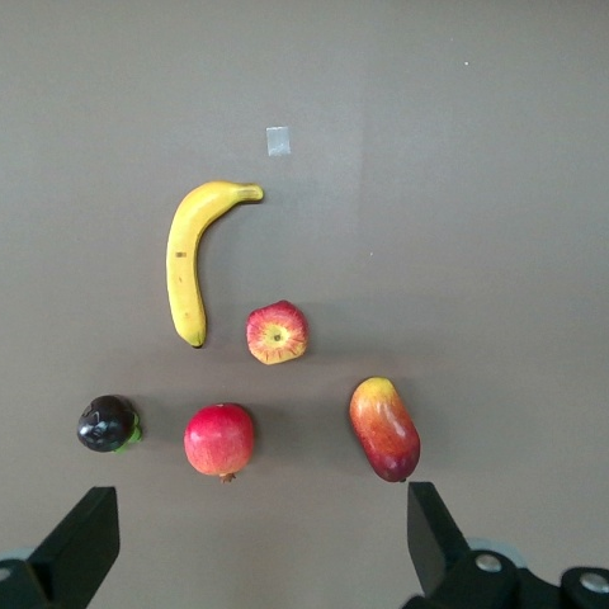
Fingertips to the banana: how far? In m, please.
Approximately 0.395 metres.
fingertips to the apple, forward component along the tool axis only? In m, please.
Approximately 0.348 metres.
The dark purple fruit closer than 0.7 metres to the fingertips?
Yep.
